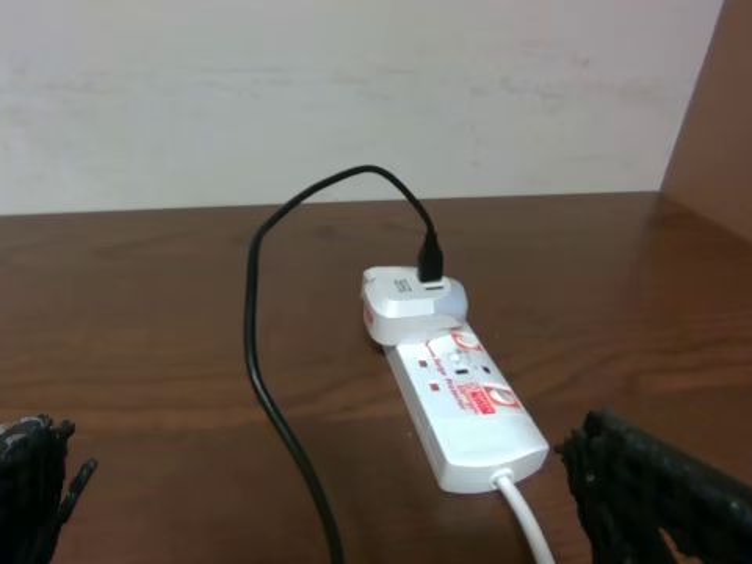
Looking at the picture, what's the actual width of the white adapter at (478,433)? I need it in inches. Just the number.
2.6
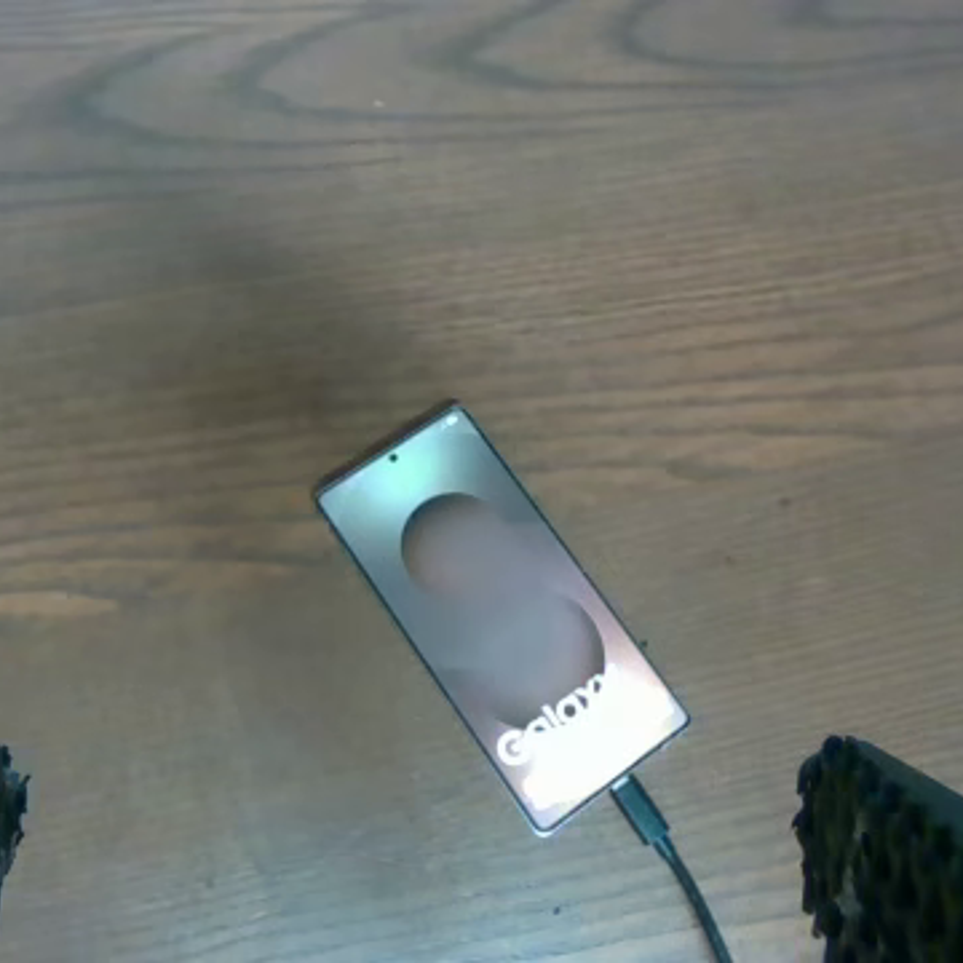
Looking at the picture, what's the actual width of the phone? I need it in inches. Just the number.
2.9
